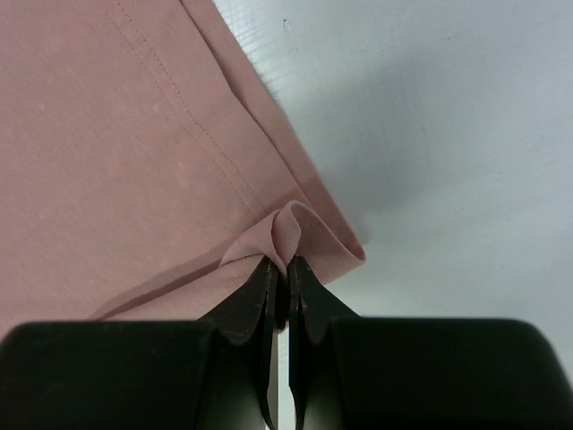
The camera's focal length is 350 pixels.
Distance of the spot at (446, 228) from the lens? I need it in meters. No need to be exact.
0.17 meters

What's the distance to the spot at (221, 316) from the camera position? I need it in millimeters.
82 millimeters

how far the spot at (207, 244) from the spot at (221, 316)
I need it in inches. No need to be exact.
4 inches

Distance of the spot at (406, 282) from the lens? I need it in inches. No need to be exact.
7 inches

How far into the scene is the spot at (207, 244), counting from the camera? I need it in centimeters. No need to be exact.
17 centimeters

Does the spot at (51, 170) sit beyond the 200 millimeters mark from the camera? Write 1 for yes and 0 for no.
0

